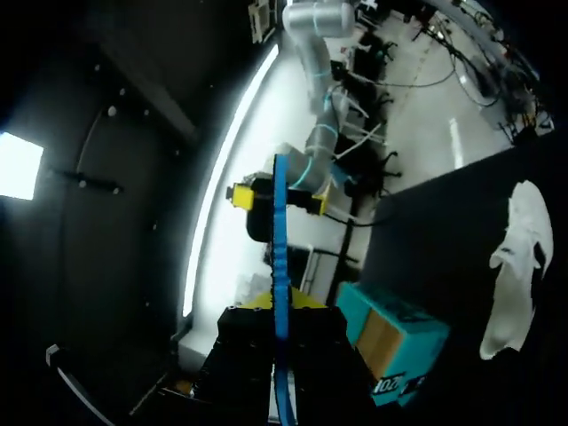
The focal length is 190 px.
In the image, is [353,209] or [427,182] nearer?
[427,182]

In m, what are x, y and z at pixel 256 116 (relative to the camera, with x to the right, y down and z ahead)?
(-0.584, -2.012, 3.288)

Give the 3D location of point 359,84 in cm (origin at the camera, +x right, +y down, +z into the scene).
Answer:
(120.3, -216.9, 229.4)

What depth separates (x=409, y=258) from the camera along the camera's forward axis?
0.50 m

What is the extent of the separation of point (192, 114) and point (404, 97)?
3451 millimetres

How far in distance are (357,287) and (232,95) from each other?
376.5cm

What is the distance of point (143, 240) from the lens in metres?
2.36

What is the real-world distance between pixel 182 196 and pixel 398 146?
3462mm

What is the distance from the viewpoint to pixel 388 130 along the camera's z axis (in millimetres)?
2381

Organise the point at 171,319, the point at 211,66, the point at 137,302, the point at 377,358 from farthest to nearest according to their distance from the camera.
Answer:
1. the point at 171,319
2. the point at 211,66
3. the point at 137,302
4. the point at 377,358

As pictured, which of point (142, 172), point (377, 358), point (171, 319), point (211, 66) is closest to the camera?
point (377, 358)

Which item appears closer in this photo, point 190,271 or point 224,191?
point 190,271

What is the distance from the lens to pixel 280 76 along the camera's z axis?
333.2 cm

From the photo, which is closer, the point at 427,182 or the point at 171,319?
the point at 427,182

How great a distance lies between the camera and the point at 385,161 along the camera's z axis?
2130mm

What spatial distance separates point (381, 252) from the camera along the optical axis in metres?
0.70

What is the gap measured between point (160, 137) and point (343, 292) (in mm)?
3001

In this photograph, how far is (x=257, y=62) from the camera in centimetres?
300.0

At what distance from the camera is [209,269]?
10.333ft

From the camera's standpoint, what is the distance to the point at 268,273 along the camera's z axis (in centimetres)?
303.9

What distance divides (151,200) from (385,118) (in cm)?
406.4

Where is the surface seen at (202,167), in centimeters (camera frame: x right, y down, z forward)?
(-142.8, -88.3, 293.1)

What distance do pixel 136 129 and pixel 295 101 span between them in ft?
9.84
